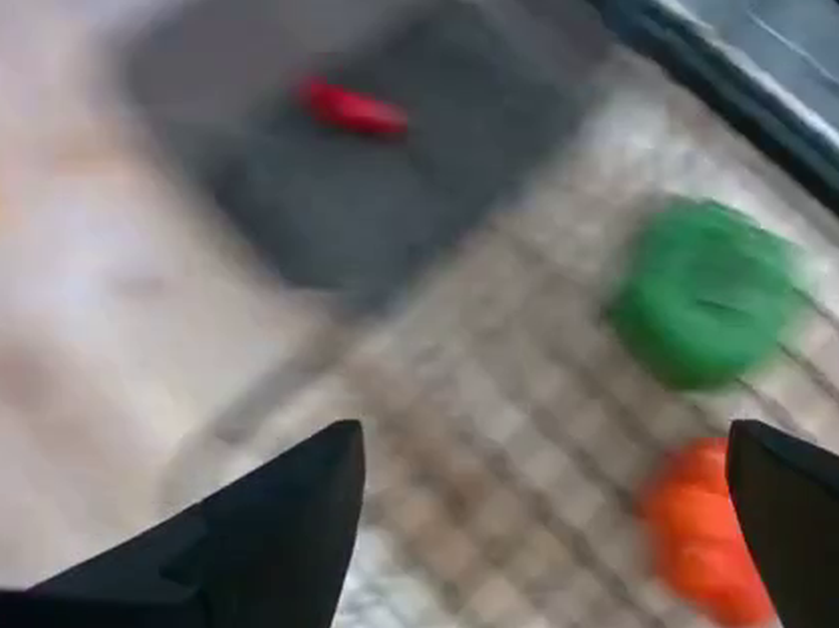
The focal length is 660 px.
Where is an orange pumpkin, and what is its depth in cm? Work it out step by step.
Location: (707, 568)
Edge pixels: (677, 457), (725, 626)
Span in pixels = sqrt((725 - 677)^2 + (626 - 457)^2) = 176 px
Real span: about 6.6 cm
Distance = focal length * real span / span in pixels = 660 * 6.6 / 176 = 24.8 cm
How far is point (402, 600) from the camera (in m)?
0.284
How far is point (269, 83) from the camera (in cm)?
33.5
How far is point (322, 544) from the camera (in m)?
0.085
